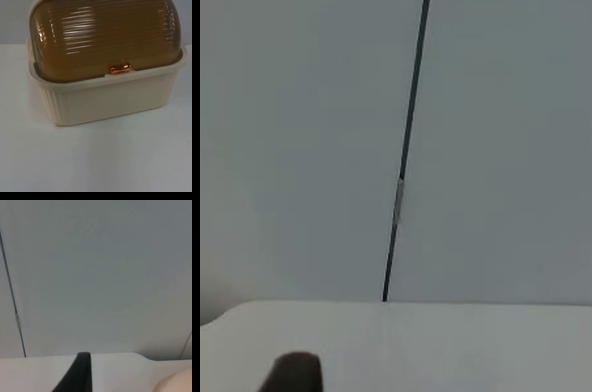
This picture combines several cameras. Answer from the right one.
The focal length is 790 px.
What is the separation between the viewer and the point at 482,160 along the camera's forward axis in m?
0.55

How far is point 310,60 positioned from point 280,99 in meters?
0.04

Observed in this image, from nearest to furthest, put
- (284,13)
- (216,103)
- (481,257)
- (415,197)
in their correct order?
(284,13) → (216,103) → (415,197) → (481,257)

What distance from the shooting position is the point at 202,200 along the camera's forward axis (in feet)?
1.84

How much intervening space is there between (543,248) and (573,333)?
0.09m

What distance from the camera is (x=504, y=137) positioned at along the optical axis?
53.4cm

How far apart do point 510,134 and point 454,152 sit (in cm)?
3.9

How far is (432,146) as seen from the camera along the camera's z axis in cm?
53.6

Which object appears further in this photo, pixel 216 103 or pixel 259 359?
pixel 259 359

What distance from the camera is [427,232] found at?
60.4 centimetres

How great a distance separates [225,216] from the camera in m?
0.57

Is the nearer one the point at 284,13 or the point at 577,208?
the point at 284,13

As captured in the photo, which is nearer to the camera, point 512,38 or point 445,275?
point 512,38

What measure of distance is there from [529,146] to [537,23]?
10.1cm

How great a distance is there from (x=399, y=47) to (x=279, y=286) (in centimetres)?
25.5

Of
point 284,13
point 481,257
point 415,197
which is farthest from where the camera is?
point 481,257

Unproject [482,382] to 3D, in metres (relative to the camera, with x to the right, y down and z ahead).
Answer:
(0.067, 0.145, 0.625)

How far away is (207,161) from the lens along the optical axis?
53.3 cm

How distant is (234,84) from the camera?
0.48m

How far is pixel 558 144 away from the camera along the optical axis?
21.36 inches

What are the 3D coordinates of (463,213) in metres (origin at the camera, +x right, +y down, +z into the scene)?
(0.050, 0.013, 0.590)

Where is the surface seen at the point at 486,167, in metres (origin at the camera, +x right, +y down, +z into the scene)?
(0.063, -0.020, 0.555)

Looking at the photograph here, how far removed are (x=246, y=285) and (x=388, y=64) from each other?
24.8 centimetres
